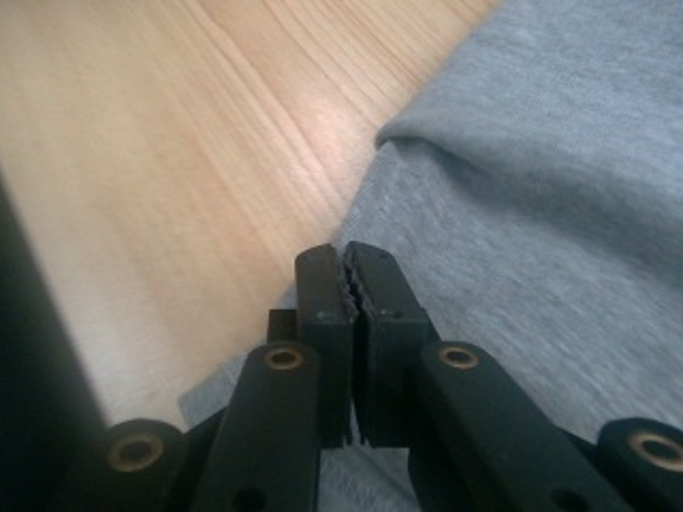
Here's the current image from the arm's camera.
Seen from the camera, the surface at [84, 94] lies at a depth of 15.6 cm.
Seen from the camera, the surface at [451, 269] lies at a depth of 11.7 cm.
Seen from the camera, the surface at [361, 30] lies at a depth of 16.1 cm.
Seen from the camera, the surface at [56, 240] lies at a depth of 13.8 cm.
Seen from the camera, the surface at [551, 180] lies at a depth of 11.8 cm.
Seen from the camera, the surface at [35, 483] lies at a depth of 12.6 cm.
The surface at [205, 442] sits 6.1 cm from the camera.
